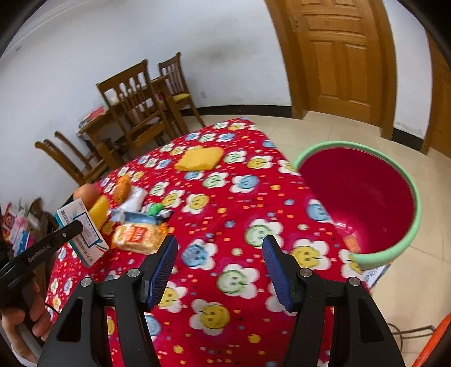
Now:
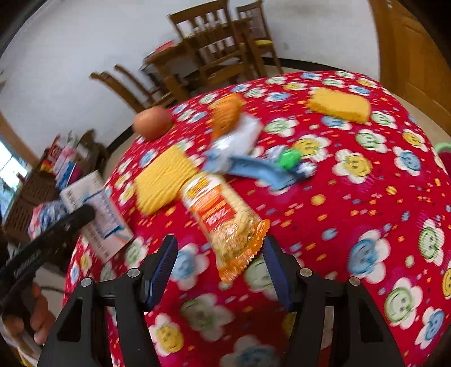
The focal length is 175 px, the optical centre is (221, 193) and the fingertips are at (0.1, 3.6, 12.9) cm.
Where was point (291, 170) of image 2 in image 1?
[155, 216]
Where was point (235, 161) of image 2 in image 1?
[128, 215]
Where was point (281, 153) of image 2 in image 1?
[150, 208]
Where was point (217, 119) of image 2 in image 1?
[115, 195]
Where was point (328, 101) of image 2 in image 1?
[189, 160]
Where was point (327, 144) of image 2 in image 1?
[182, 194]
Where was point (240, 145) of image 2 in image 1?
[131, 207]
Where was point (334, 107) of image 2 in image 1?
[193, 163]
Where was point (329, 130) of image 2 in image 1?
[187, 182]
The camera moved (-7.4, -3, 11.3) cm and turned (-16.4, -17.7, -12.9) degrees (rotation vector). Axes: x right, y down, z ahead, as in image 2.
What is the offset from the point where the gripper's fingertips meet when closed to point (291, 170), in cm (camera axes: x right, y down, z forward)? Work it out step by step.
Same point in image 1: (155, 216)
Lens distortion: too large to triangulate
Depth: about 13.5 cm
Right of the camera: about 5.7 cm
Down from the camera: about -1.9 cm
Offset = (right, down, depth) - fingertips = (5.7, -1.9, 13.5) - (0.1, 3.6, 12.9) = (5.6, -5.5, 0.6) cm
Would closing now pinch that exact spot? no
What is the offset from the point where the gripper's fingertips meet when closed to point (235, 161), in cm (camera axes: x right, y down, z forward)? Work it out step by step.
Same point in image 1: (128, 215)
Lens distortion: too large to triangulate
Depth: about 15.6 cm
Right of the camera = (x - centre x) * depth / focal length = (235 - 221) * 15.6 / 175 = 1.2 cm
Down from the camera = (y - centre y) * depth / focal length = (161 - 193) * 15.6 / 175 = -2.9 cm
Offset = (right, down, depth) - fingertips = (1.2, -2.9, 15.6) - (0.1, 3.6, 12.9) = (1.1, -6.5, 2.7) cm
Would closing now pinch that exact spot? no
